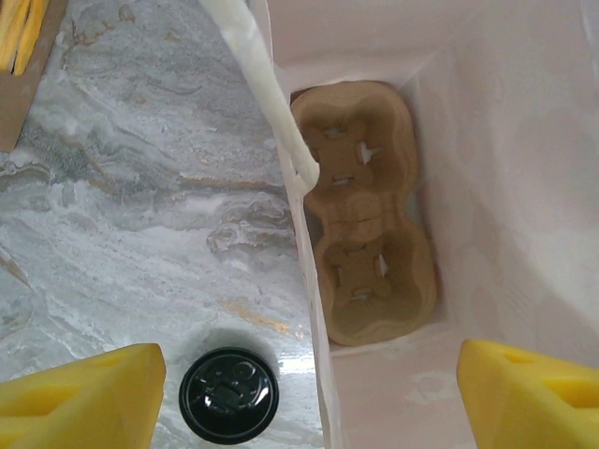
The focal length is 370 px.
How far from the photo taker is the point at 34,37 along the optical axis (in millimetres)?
290

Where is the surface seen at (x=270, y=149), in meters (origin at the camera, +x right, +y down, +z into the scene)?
(-0.031, -0.069, 0.336)

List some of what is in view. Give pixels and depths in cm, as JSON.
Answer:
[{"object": "tan pulp carrier", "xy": [365, 215], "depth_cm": 30.0}]

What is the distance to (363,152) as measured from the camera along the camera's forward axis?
0.331 metres

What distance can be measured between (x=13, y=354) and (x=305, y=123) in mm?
345

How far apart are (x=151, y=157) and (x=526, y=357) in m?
0.327

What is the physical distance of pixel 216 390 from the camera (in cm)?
34.5

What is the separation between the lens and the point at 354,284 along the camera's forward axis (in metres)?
0.340

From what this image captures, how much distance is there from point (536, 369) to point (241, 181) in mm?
294

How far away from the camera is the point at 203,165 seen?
0.335 m

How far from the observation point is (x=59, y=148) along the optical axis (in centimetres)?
32.6

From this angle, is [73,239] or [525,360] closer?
[525,360]

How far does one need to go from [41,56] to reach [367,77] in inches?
10.84

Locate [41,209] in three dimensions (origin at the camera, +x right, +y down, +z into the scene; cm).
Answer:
(-23.9, -1.5, 33.0)

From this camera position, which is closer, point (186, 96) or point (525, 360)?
point (525, 360)

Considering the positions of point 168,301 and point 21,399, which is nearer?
point 21,399

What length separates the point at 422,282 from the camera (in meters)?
0.315

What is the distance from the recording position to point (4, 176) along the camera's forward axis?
326mm
